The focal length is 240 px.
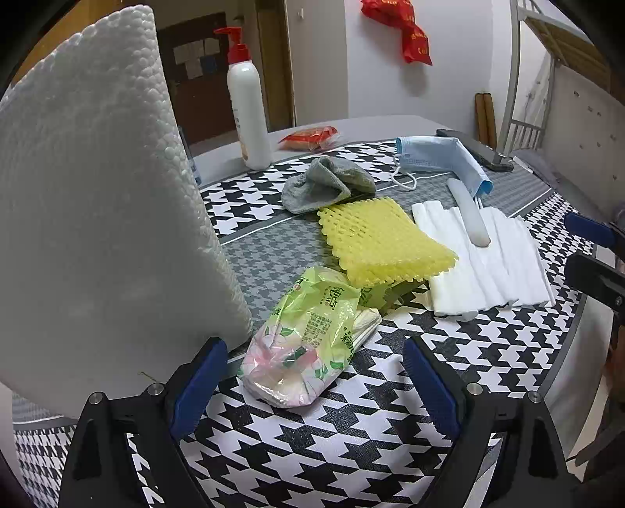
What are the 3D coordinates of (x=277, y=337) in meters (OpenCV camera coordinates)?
(-0.017, 0.030, 0.105)

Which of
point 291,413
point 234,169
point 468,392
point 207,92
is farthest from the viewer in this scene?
point 207,92

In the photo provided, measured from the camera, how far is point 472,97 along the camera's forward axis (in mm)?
1293

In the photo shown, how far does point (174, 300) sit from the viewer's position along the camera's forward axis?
0.282 feet

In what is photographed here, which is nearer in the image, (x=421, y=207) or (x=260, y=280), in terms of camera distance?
(x=260, y=280)

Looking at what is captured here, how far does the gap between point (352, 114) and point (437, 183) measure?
119.7 centimetres

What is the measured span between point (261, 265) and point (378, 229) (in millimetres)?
87

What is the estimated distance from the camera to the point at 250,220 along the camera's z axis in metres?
0.213

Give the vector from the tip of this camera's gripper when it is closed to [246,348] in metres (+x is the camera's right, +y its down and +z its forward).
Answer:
(-0.040, 0.010, 0.002)

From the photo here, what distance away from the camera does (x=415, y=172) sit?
258mm

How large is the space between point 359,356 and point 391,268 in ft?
0.168

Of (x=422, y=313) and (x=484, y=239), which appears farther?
(x=484, y=239)

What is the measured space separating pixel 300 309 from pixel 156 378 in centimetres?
9.3

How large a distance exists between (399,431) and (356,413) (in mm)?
25

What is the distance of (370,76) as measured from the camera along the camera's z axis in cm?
98.7

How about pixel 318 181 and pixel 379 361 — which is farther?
pixel 318 181

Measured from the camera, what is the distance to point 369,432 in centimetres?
9.8

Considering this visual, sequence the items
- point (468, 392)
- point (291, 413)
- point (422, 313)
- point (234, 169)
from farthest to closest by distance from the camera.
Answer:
point (234, 169) > point (422, 313) > point (291, 413) > point (468, 392)

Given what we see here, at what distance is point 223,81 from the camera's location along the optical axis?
2434 millimetres

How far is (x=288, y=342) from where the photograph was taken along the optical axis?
4.08 inches

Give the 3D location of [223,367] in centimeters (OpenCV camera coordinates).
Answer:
(-4.5, 4.7, 10.5)

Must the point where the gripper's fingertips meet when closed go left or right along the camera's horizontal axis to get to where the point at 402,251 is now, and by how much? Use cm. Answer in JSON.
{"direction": "right", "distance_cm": 4.9}

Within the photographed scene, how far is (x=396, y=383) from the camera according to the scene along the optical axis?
0.113m

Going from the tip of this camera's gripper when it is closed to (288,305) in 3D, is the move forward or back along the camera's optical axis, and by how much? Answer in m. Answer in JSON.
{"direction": "back", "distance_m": 0.018}

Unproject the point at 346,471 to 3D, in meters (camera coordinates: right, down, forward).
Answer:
(0.015, 0.095, 0.085)

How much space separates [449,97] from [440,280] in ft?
6.427

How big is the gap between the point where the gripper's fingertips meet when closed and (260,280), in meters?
0.059
